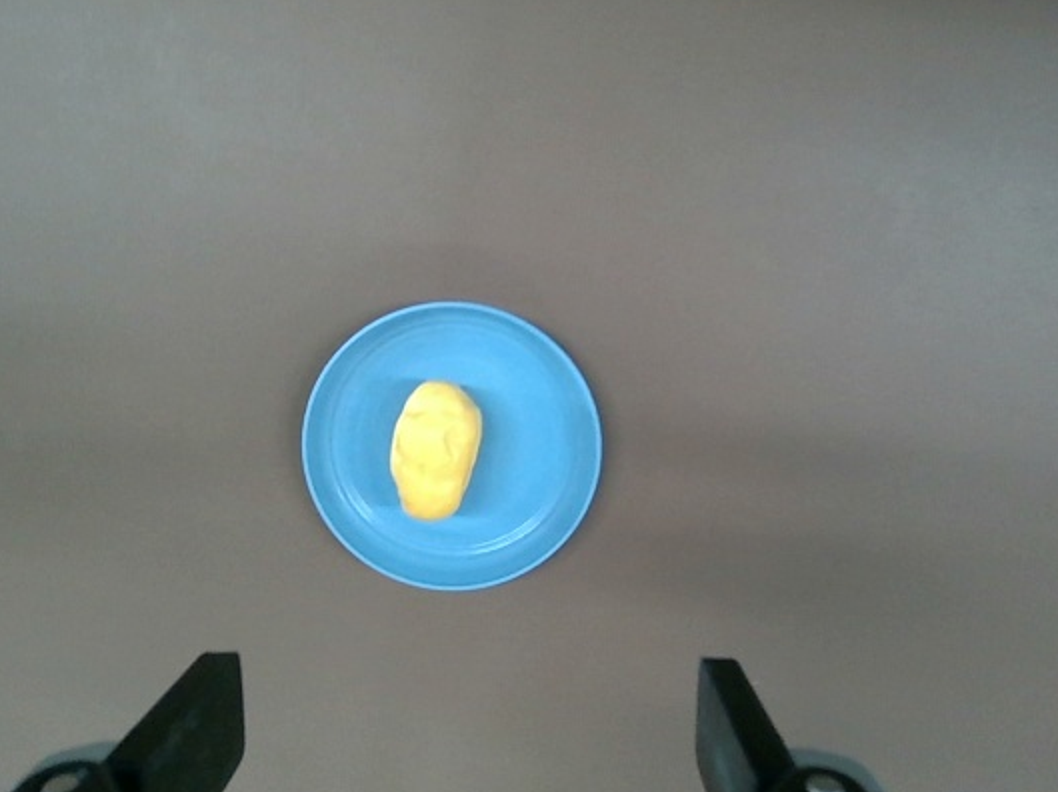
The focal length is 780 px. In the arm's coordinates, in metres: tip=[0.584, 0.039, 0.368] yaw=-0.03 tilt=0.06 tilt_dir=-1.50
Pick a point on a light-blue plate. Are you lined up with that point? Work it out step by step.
Light-blue plate: at (535, 479)
Going straight down, the gripper lands at: (504, 387)
Gap right in the image ≈ 0.020 m
Gap up in the image ≈ -0.064 m
Image right, in the arm's axes = (cos(yaw), sin(yaw)) = (cos(-0.03), sin(-0.03)) = (1.000, -0.030)
Image up, in the arm's axes = (-sin(yaw), cos(yaw)) = (0.030, 1.000)
Move = gap right × image right + gap up × image up = 0.020 × (1.000, -0.030) + (-0.064) × (0.030, 1.000) = (0.018, -0.065) m
New position = tip + move = (0.584, 0.039) + (0.018, -0.065) = (0.602, -0.026) m
Distance to move = √(0.018² + (-0.065)²) = 0.067 m
Lined up (within 0.02 m)? 0.067 ≥ 0.02, so no
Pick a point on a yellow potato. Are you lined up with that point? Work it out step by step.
Yellow potato: at (437, 429)
Going straight down, the gripper lands at: (504, 387)
Gap right in the image ≈ -0.041 m
Gap up in the image ≈ -0.016 m
Image right, in the arm's axes = (cos(yaw), sin(yaw)) = (cos(-0.03), sin(-0.03)) = (1.000, -0.030)
Image up, in the arm's axes = (-sin(yaw), cos(yaw)) = (0.030, 1.000)
Move = gap right × image right + gap up × image up = -0.041 × (1.000, -0.030) + (-0.016) × (0.030, 1.000) = (-0.041, -0.015) m
New position = tip + move = (0.584, 0.039) + (-0.041, -0.015) = (0.543, 0.024) m
Distance to move = √((-0.041)² + (-0.015)²) = 0.044 m
Lined up (within 0.02 m)? 0.044 ≥ 0.02, so no
